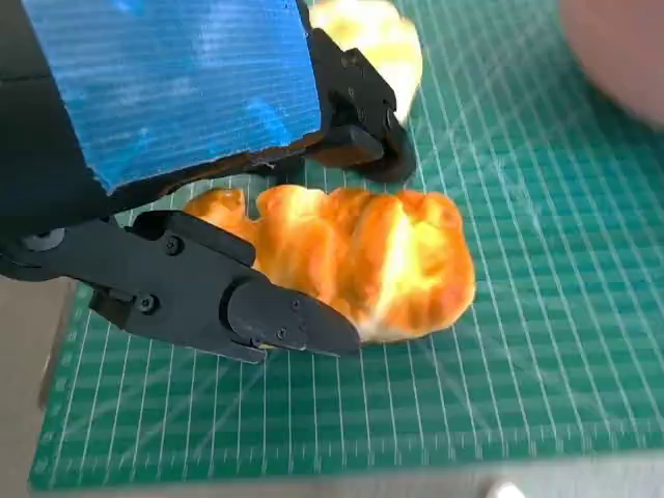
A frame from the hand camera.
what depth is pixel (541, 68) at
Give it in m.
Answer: ~0.233 metres
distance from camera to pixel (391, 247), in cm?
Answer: ~13.2 centimetres
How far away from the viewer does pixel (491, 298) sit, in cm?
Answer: ~17.1 centimetres
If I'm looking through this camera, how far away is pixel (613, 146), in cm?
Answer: ~20.5 centimetres
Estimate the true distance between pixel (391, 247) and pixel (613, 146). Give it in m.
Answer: ~0.153 metres
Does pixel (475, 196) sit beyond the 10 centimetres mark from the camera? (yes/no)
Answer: Yes
